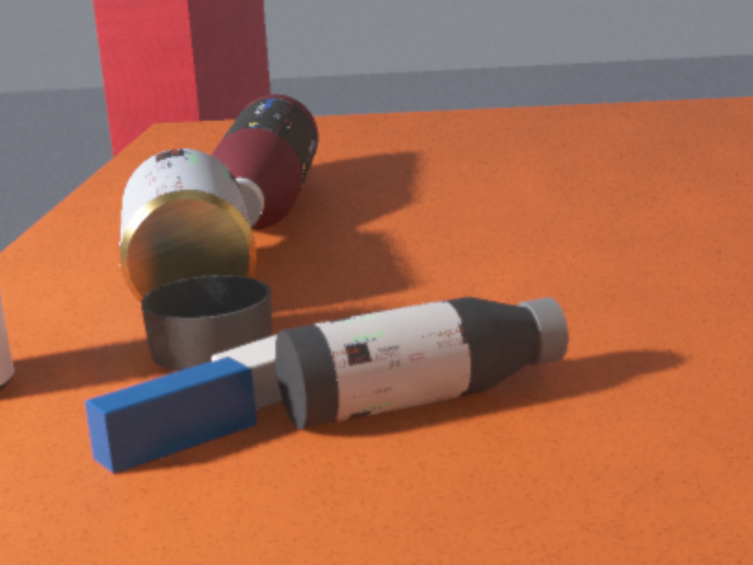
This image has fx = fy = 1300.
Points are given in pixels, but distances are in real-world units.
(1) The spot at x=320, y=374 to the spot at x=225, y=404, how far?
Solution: 0.046 m
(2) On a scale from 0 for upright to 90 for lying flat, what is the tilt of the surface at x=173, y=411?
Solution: 0 degrees
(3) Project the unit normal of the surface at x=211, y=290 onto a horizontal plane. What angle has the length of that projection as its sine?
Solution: 88 degrees
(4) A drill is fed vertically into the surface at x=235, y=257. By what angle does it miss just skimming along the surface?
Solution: 0 degrees
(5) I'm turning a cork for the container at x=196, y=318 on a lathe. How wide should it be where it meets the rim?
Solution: 0.063 m
